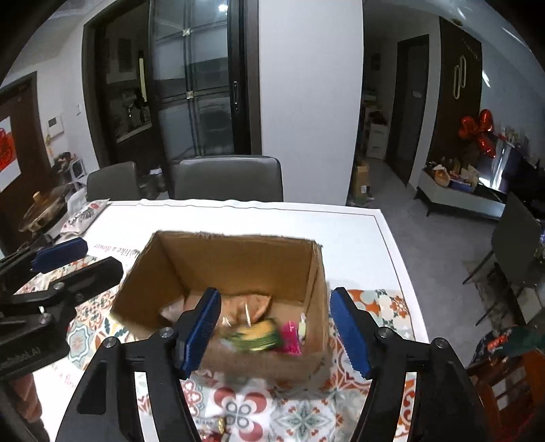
How far does the camera sit from pixel 222,132?
A: 3066 mm
B: 4667 mm
C: 1323 mm
D: 2014 mm
-> C: 1323 mm
Is pixel 440,211 nearer the camera than pixel 358,231, or is it the reverse?
A: pixel 358,231
B: pixel 440,211
-> A: pixel 358,231
the camera and pixel 232,73 less than 600 mm apart?
A: Yes
B: No
-> B: No
Which one is more in the foreground, pixel 226,239 or pixel 270,167?
A: pixel 270,167
B: pixel 226,239
-> B: pixel 226,239
Find the depth of pixel 390,134.
A: 2700 mm
B: 664 mm
C: 1339 mm
-> A: 2700 mm
What is the true 3D distance from pixel 440,211 to pixel 232,73?
A: 2505 mm
B: 3963 mm
-> A: 2505 mm
Roughly how far is pixel 390,134 from pixel 226,239 in the actual scene?
A: 7549 mm
B: 724 mm
C: 3456 mm
D: 1582 mm
-> C: 3456 mm
